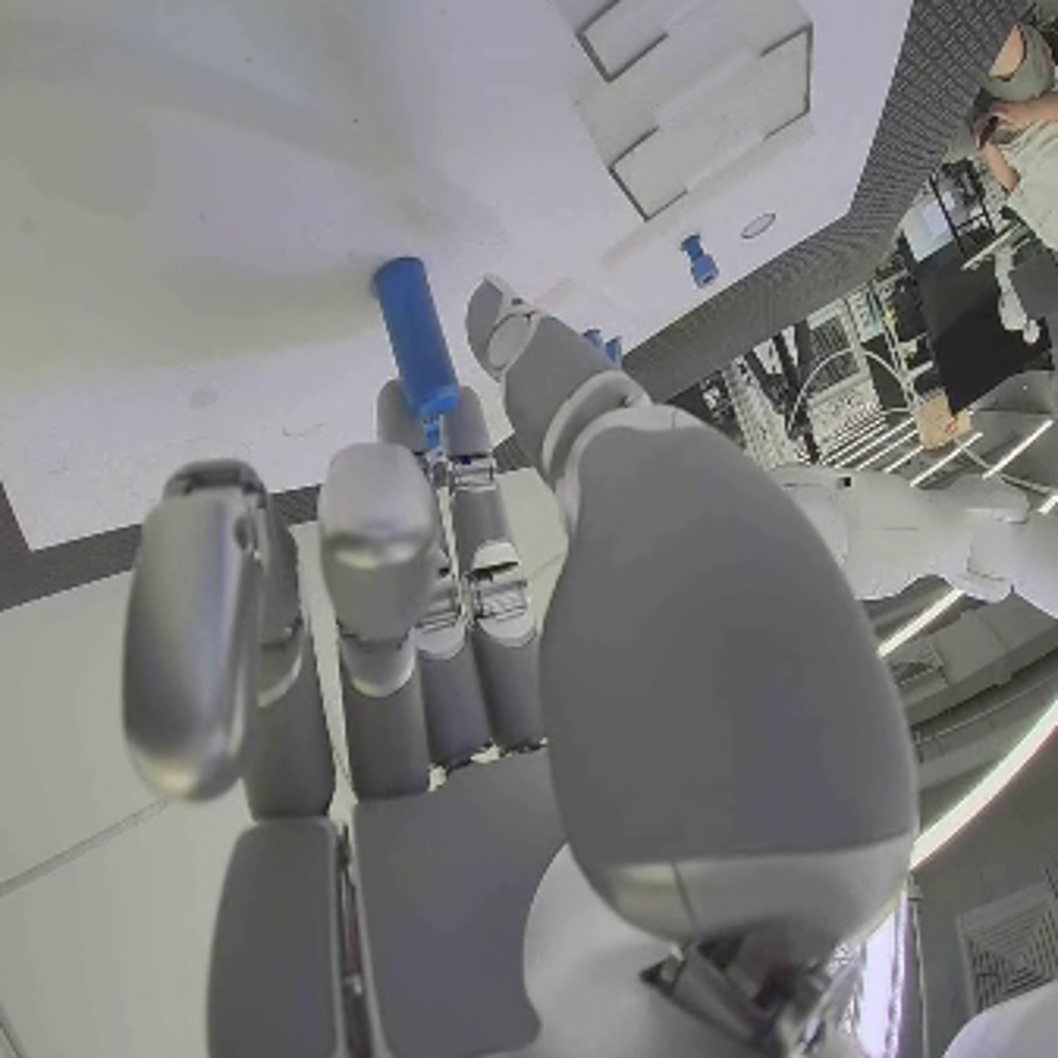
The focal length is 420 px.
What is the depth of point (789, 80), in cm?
9.4
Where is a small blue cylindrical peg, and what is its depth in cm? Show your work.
Position in the image: (415, 331)
Endpoints: (393, 259), (439, 415)
Size in pixels = sqrt((439 - 393)**2 + (415 - 259)**2) = 163 px
True size ~ 4.5 cm
Depth = focal length * true size / size in pixels = 420 * 4.5 / 163 = 11.6 cm
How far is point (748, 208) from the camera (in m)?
0.194
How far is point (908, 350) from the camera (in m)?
2.196
